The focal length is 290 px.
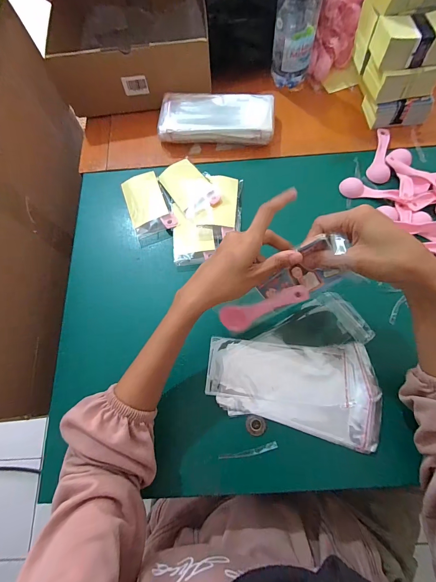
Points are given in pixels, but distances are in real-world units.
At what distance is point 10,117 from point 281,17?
1.430 ft

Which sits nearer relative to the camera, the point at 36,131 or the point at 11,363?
the point at 11,363

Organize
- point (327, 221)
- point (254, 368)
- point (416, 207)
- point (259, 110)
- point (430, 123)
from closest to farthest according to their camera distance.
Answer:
point (327, 221), point (254, 368), point (416, 207), point (259, 110), point (430, 123)

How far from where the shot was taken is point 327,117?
1.680 feet

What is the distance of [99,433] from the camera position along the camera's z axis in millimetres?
267

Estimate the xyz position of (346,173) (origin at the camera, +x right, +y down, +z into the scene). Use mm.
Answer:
(211, -192, 470)

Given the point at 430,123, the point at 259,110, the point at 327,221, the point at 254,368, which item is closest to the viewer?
the point at 327,221

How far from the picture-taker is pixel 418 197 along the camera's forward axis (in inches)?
16.57

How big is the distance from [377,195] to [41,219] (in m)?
0.537

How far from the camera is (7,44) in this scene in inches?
16.34

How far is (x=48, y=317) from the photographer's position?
0.459m

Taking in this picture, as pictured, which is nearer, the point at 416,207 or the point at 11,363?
the point at 11,363

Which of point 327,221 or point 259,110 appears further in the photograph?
point 259,110

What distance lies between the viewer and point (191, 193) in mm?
444

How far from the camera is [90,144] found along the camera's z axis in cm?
51.8

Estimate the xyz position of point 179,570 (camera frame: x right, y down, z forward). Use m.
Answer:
(-0.036, 0.262, 0.268)

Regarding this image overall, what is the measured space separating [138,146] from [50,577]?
1.819ft

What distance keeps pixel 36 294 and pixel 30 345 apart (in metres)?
0.078

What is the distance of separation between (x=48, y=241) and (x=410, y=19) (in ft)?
2.121

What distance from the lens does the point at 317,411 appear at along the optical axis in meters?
0.344

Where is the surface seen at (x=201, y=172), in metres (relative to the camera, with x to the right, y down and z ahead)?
(-0.027, -0.190, 0.456)

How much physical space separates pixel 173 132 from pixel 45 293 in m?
0.332

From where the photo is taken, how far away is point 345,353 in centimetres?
36.3
